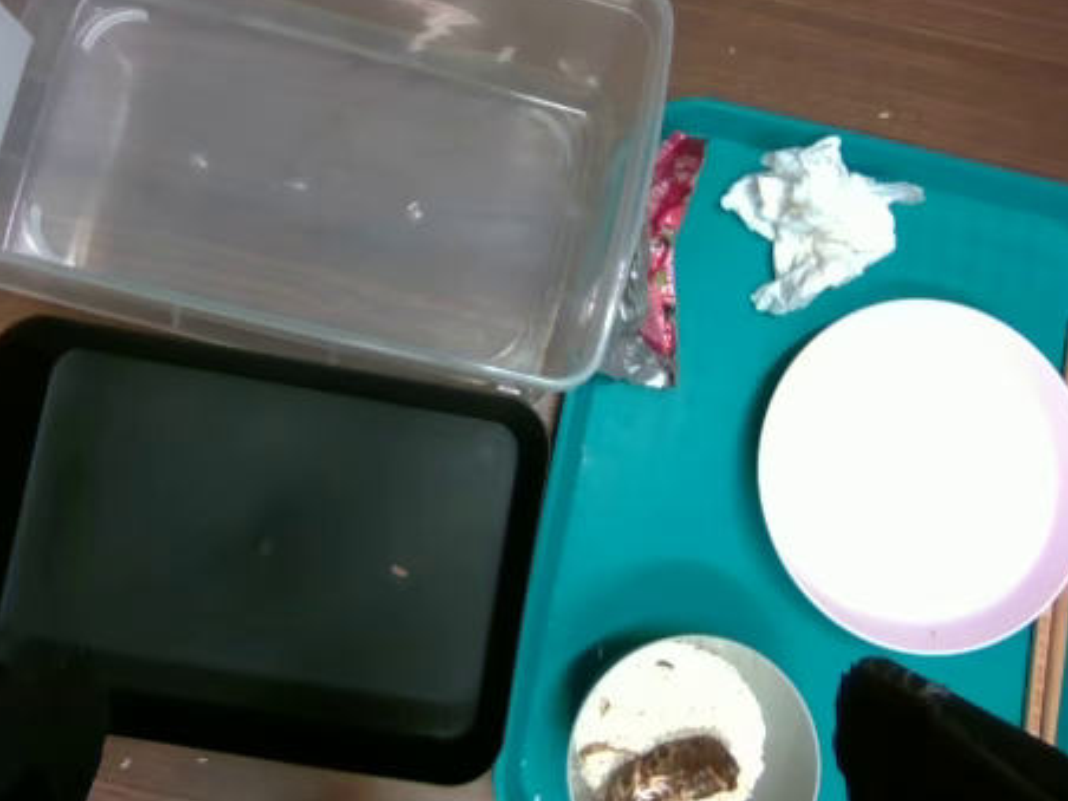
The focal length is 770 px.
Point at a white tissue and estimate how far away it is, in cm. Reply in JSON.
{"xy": [811, 204], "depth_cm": 40.2}
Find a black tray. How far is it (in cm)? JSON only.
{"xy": [244, 521], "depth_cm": 39.7}
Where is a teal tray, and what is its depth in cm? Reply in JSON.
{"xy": [658, 565], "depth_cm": 41.1}
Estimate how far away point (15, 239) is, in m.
0.398
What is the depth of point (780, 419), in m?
0.407
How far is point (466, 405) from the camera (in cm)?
40.4
